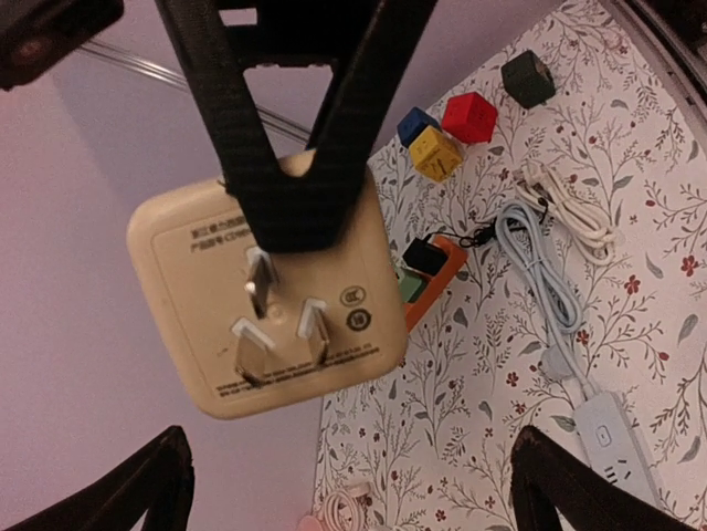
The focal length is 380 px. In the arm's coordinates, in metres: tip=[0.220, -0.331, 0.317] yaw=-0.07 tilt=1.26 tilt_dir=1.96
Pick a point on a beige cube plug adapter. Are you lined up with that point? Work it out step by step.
Beige cube plug adapter: pixel (266, 332)
Spot straight below the gripper: (632, 435)
Offset right in the image ≈ 0.014 m (measured in the arm's xy plane; from this camera angle, the point appears left of the landing spot)
Offset up in the image ≈ 0.024 m
Image right, in the arm's axes = (cos(yaw), sin(yaw)) = (cos(-0.07), sin(-0.07)) = (0.998, -0.070)
Image up, in the arm's axes = (-sin(yaw), cos(yaw)) = (0.070, 0.998)
Move = offset right × image right + offset up × image up = 0.014 × (0.998, -0.070) + 0.024 × (0.070, 0.998) = (0.016, 0.023) m
Target = tip + move = (0.220, -0.331) + (0.016, 0.023) = (0.236, -0.308) m
Distance to move = √(0.016² + 0.023²) = 0.028 m
Lined up (within 0.02 m)? 0.028 ≥ 0.02, so no
